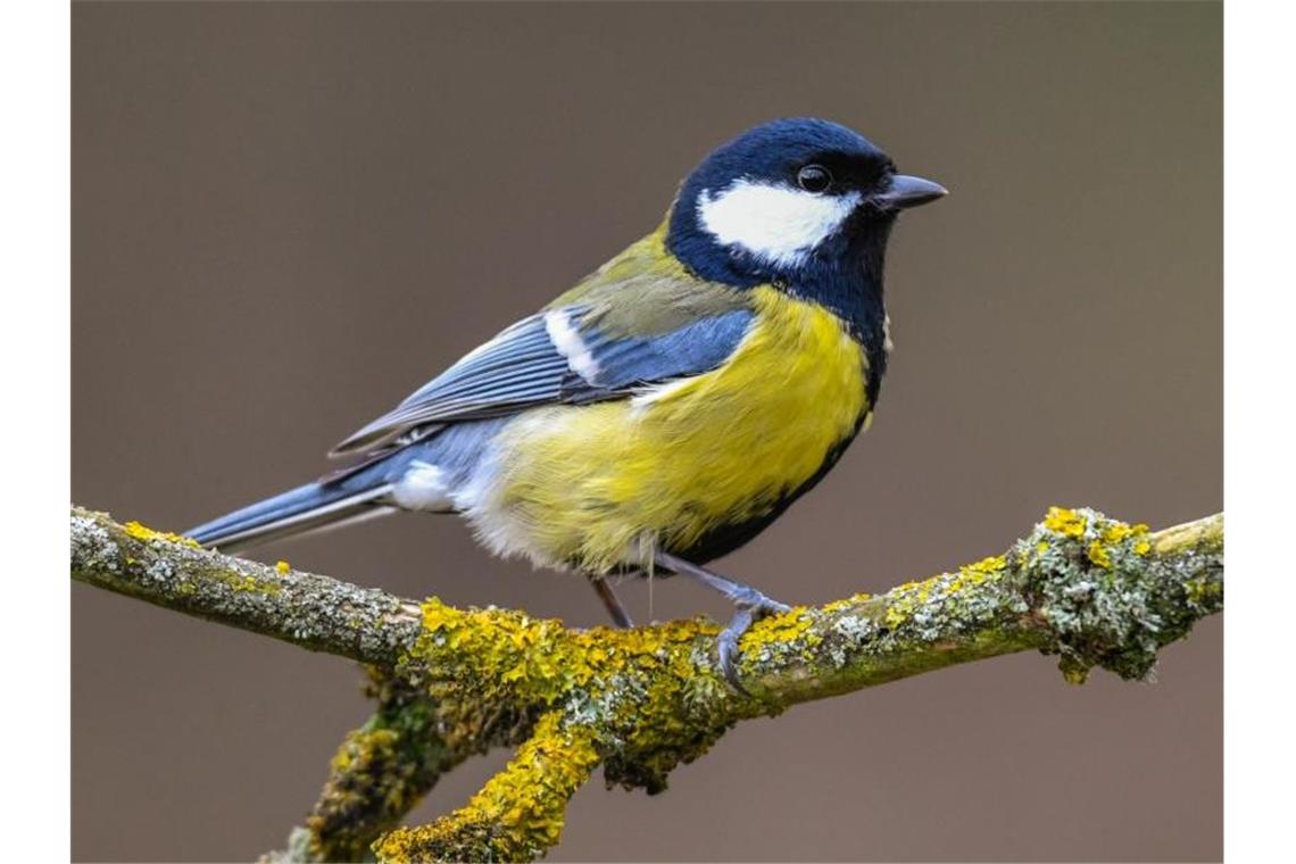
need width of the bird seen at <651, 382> Somewhere near 61 millimeters.
